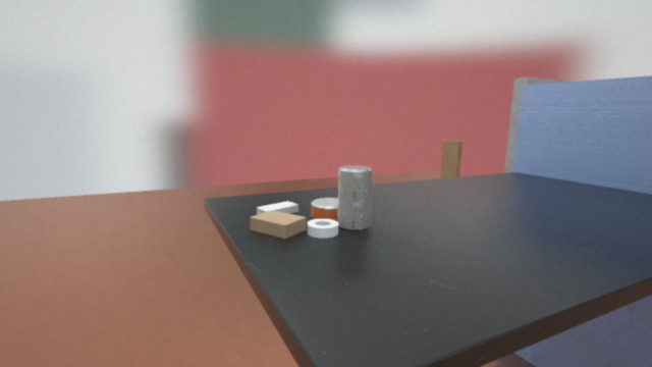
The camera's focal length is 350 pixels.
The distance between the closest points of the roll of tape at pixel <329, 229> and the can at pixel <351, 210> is 1.3 cm.
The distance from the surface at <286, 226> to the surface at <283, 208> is 15.6 cm.
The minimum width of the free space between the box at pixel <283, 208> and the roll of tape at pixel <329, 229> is 11.8 cm.
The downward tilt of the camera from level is 11°.
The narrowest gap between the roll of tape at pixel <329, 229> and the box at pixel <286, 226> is 0.7 cm.
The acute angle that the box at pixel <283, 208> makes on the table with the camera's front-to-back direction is 46°.
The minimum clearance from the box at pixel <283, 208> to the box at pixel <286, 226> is 2.9 cm.
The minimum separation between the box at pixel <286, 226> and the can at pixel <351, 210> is 6.7 cm.
